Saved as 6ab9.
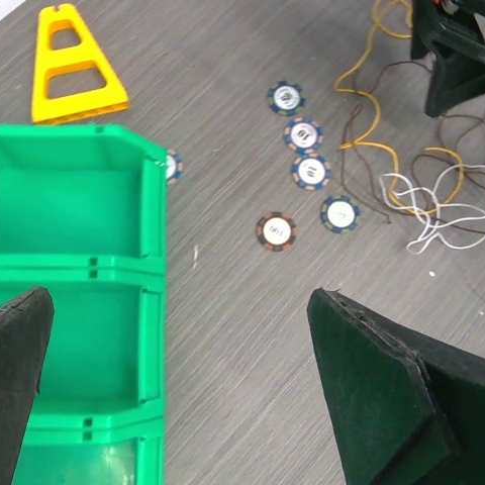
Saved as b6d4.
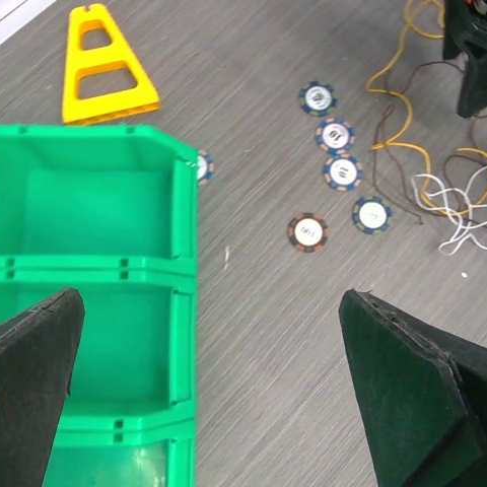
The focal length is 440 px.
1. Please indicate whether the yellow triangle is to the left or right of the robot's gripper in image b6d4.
Left.
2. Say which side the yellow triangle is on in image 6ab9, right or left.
Left.
